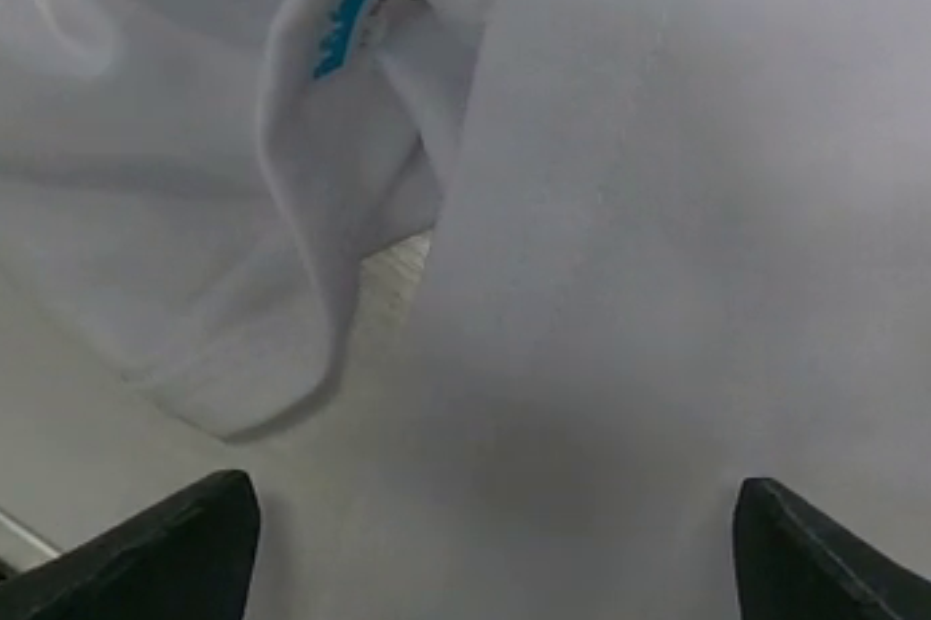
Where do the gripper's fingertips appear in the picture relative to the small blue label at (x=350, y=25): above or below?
below
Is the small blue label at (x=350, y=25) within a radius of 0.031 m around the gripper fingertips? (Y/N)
N
